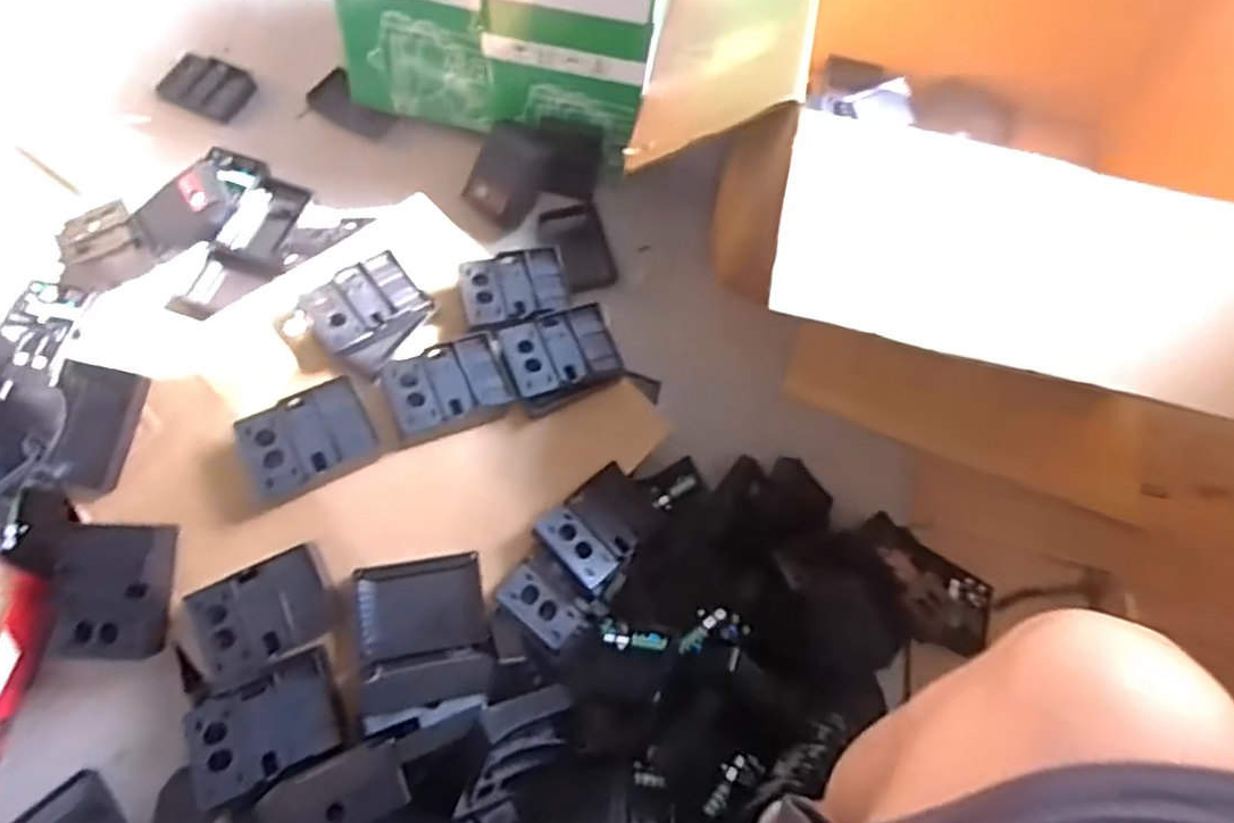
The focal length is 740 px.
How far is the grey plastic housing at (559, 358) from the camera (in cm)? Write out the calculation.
Opposite edges: (507, 377), (611, 334)
Real span ≈ 13.0 cm
Span in pixels = sqrt((611 - 507)^2 + (377 - 334)^2) = 113 px
Distance = focal length * real span / span in pixels = 740 * 13.0 / 113 = 85.1 cm
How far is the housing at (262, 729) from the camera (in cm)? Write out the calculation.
Opposite edges: (186, 766), (335, 695)
Real span ≈ 15.4 cm
Span in pixels = sqrt((335 - 186)^2 + (766 - 695)^2) = 165 px
Distance = focal length * real span / span in pixels = 740 * 15.4 / 165 = 69.1 cm
